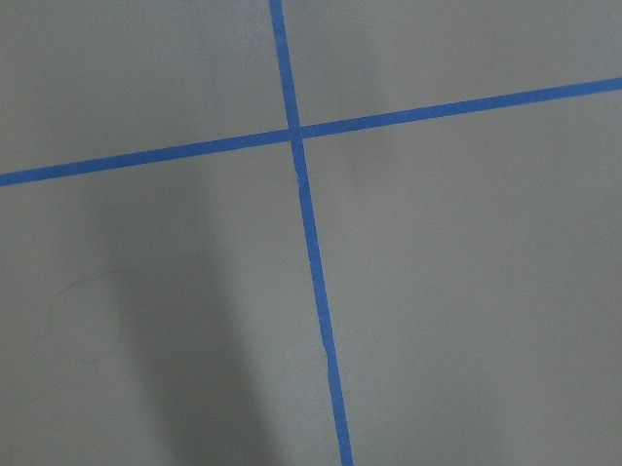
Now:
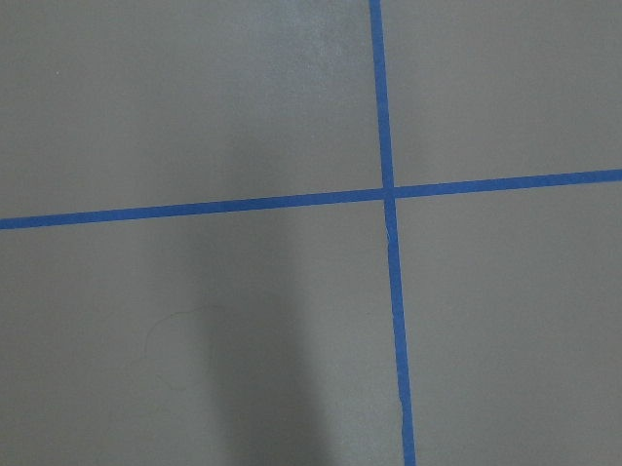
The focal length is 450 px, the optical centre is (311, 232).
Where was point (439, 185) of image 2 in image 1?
[346, 122]
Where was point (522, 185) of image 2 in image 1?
[431, 115]
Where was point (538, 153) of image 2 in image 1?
[445, 80]
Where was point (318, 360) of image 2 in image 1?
[236, 314]
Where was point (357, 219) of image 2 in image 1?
[264, 164]
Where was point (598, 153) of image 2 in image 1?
[505, 76]
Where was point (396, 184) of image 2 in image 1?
[302, 124]
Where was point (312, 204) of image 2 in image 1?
[215, 151]
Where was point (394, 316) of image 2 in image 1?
[311, 261]
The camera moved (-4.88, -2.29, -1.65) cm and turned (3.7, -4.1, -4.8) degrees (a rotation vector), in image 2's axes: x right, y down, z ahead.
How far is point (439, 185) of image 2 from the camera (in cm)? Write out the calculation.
In image 1: (346, 122)
Lens distortion: small
Without the rotation = (346, 122) rotated by (-3.7, 4.1, 4.8) degrees = (386, 156)
Parallax in x = 386 - 439 = -53 px
Pixels from centre = 386 - 311 = 75 px
Depth = (focal length · move right - pixels from centre · move ahead) / parallax = (450 · (-4.88) - 75 · (-1.65)) / (-53) = (-2196 - (-123.75)) / (-53) = -2072.25 / (-53) = 39.1 cm
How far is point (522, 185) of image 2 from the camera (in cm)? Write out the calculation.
In image 1: (431, 115)
Lens distortion: small
Without the rotation = (431, 115) rotated by (-3.7, 4.1, 4.8) degrees = (473, 155)
Parallax in x = 473 - 522 = -49 px
Pixels from centre = 473 - 311 = 162 px
Depth = (focal length · move right - pixels from centre · move ahead) / parallax = (450 · (-4.88) - 162 · (-1.65)) / (-49) = (-2196 - (-267.3)) / (-49) = -1928.7 / (-49) = 39.4 cm
